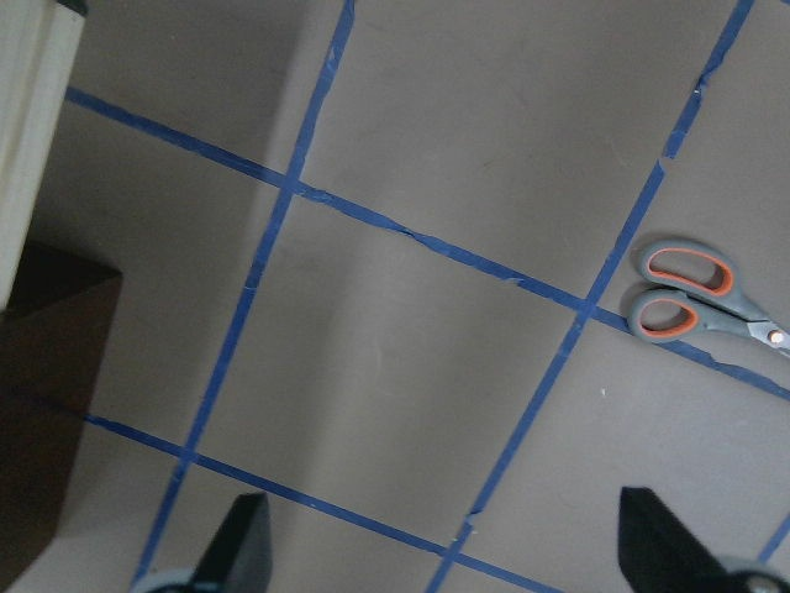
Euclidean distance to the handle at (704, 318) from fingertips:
13.3 inches.
